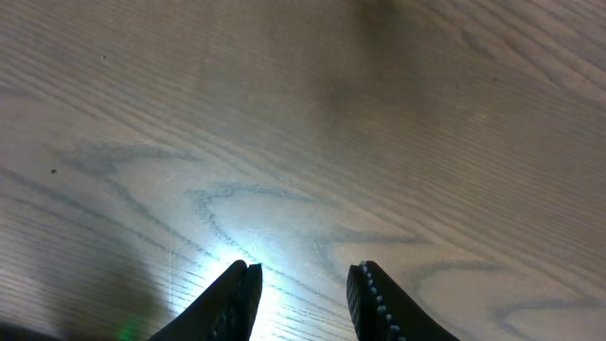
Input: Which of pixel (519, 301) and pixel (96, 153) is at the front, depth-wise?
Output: pixel (96, 153)
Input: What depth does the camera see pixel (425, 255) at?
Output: 28.9 cm
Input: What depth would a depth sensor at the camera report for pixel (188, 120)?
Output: 26.3 cm
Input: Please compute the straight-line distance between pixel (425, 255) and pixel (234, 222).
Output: 18.0 cm
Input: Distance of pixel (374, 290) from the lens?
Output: 7.6 cm
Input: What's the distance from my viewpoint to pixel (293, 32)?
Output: 26.5 cm
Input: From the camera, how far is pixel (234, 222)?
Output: 27.2 cm
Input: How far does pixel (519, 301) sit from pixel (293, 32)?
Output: 33.5 cm
